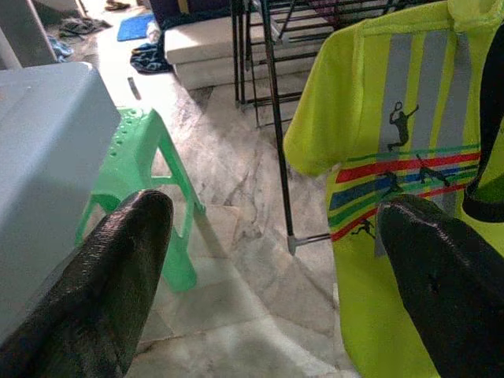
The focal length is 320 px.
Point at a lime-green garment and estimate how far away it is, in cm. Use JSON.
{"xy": [389, 106], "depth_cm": 31.4}
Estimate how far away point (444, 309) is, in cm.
6.9
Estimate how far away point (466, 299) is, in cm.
6.2
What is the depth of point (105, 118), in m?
0.199
